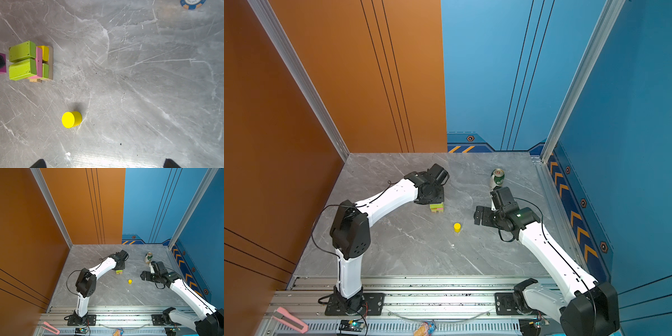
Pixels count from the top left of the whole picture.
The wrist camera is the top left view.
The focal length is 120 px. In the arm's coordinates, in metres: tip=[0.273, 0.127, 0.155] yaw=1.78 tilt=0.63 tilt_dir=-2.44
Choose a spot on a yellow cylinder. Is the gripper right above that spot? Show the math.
Yellow cylinder: at (71, 119)
Where the gripper would land: (127, 131)
Error right in the picture ≈ -0.104 m
Error up in the picture ≈ 0.020 m
Picture right, in the arm's axes = (cos(yaw), sin(yaw)) = (cos(1.78), sin(1.78)) = (-0.208, 0.978)
Picture up, in the arm's axes = (-sin(yaw), cos(yaw)) = (-0.978, -0.208)
Move = error right × picture right + error up × picture up = -0.104 × (-0.208, 0.978) + 0.020 × (-0.978, -0.208) = (0.002, -0.106) m
Goal = tip + move = (0.273, 0.127) + (0.002, -0.106) = (0.275, 0.021) m
Length of the move = √(0.002² + (-0.106)²) = 0.106 m
Lined up (within 0.02 m)? 0.106 ≥ 0.02, so no
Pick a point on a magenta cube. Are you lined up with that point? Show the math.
Magenta cube: at (2, 68)
Where the gripper would land: (127, 131)
Error right in the picture ≈ -0.199 m
Error up in the picture ≈ 0.106 m
Picture right, in the arm's axes = (cos(yaw), sin(yaw)) = (cos(1.78), sin(1.78)) = (-0.208, 0.978)
Picture up, in the arm's axes = (-sin(yaw), cos(yaw)) = (-0.978, -0.208)
Move = error right × picture right + error up × picture up = -0.199 × (-0.208, 0.978) + 0.106 × (-0.978, -0.208) = (-0.062, -0.217) m
Goal = tip + move = (0.273, 0.127) + (-0.062, -0.217) = (0.211, -0.090) m
Length of the move = √((-0.062)² + (-0.217)²) = 0.226 m
Lined up (within 0.02 m)? 0.226 ≥ 0.02, so no
